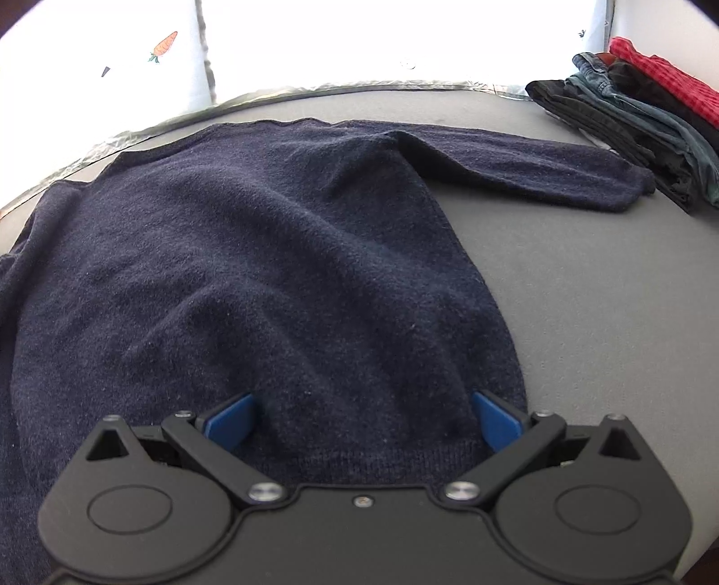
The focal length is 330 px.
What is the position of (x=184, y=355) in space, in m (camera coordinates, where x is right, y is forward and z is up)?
(-0.095, 0.156, -0.023)

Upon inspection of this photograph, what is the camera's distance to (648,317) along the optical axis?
186 millimetres

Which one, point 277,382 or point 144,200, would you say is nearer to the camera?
point 277,382

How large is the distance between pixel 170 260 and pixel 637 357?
1.066 ft

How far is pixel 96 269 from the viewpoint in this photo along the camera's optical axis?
0.209 meters

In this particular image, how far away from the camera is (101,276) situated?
0.205 metres

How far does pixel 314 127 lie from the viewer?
1.160ft

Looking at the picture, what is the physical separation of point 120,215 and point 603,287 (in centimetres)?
43.5

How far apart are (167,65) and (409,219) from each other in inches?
21.26

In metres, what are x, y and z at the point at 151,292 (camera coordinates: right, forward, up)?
(-0.143, 0.189, 0.013)

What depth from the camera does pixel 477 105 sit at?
1.562 ft

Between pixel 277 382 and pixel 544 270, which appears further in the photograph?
pixel 544 270

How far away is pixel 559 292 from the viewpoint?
202 millimetres

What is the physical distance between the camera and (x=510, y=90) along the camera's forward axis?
0.546 m

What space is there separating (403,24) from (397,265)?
0.552m

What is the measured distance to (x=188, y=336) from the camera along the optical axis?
0.161m

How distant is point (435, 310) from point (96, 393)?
0.203 m

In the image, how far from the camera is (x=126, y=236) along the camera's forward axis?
0.236 metres

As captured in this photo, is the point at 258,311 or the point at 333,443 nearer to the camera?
the point at 333,443

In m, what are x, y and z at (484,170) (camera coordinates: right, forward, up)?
(0.115, 0.296, 0.139)

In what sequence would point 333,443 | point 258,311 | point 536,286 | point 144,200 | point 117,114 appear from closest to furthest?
point 333,443
point 258,311
point 536,286
point 144,200
point 117,114

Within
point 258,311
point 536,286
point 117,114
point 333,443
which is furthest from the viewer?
point 117,114

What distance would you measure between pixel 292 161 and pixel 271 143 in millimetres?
75
